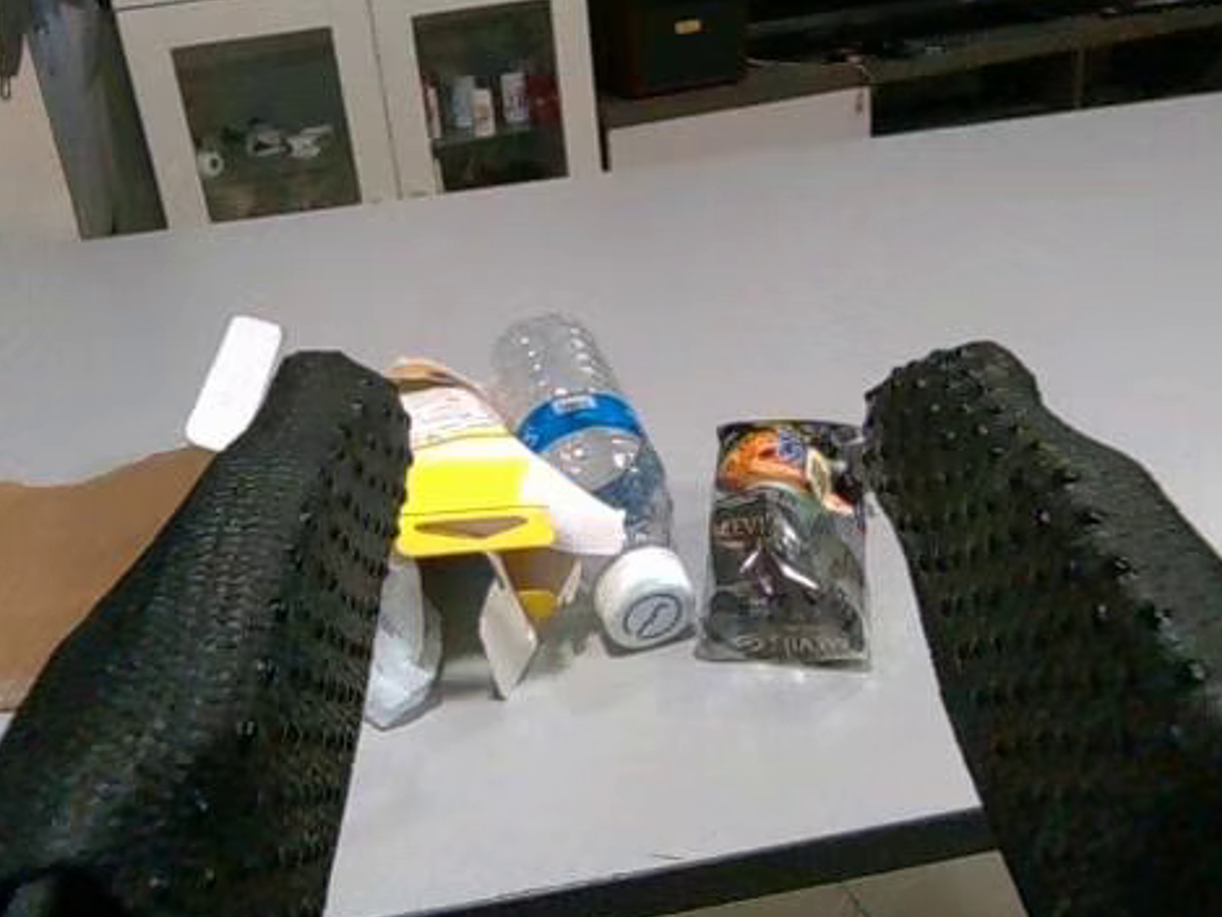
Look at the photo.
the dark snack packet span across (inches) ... 1.9
